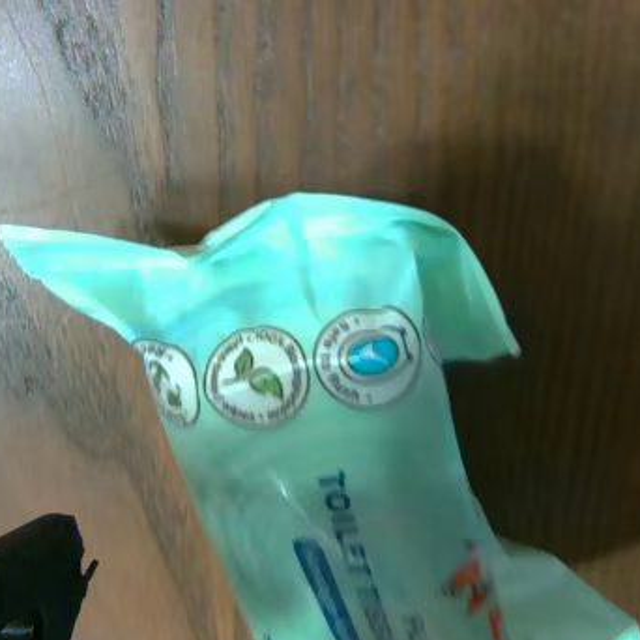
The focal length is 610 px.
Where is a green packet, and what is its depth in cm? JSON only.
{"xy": [294, 324], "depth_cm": 8.1}
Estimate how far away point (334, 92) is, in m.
0.111
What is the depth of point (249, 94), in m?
0.109
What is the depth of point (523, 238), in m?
0.126
